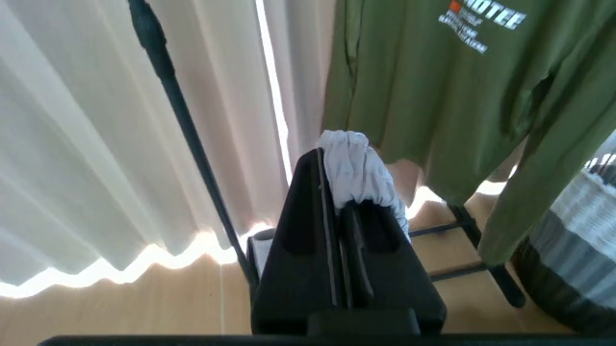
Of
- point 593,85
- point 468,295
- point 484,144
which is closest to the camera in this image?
point 593,85

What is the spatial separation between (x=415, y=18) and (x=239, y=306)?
876 mm

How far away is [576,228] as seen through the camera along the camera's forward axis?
2.248 ft

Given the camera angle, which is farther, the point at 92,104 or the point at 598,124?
the point at 92,104

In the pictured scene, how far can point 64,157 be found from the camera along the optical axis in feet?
2.327

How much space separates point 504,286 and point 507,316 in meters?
0.085

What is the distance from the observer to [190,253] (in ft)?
3.551

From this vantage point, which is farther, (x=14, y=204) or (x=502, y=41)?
(x=14, y=204)

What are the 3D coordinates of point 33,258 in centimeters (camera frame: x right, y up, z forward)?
(-77.9, -24.5, 90.5)

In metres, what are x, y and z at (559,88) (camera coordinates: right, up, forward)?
(0.353, 0.116, 0.427)

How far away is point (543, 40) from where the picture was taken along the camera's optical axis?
405mm

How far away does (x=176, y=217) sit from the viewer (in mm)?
957

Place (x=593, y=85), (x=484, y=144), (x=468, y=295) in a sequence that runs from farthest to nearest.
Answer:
(x=468, y=295)
(x=484, y=144)
(x=593, y=85)

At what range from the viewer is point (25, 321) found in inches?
38.75

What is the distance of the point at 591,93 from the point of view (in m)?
0.397

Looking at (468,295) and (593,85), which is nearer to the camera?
(593,85)

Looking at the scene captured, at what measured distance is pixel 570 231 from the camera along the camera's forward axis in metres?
0.707

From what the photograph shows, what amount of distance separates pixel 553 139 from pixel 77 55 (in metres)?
0.788

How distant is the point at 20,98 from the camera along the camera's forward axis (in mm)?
583

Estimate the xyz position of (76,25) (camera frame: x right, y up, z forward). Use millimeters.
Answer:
(-380, 249, 525)

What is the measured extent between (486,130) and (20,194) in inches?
39.03

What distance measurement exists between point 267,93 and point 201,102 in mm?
151

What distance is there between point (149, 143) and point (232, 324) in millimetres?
567
